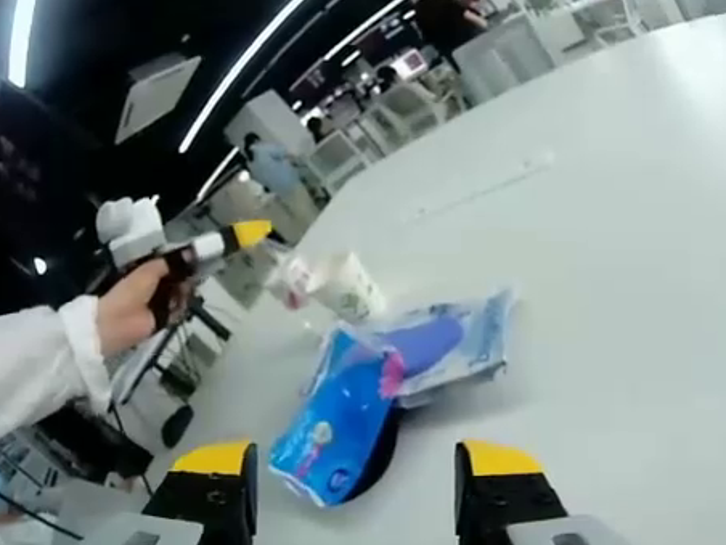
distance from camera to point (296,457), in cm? Roughly 23.4 centimetres from the viewpoint.
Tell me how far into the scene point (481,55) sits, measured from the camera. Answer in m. It's roughly 1.318 metres from the lens.
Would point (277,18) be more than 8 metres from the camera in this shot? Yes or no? No
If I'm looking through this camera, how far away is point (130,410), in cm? The depth is 151.0 centimetres.
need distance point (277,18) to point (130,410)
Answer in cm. Roughly 446.0 centimetres.
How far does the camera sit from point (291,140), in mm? That's 4887 millimetres.
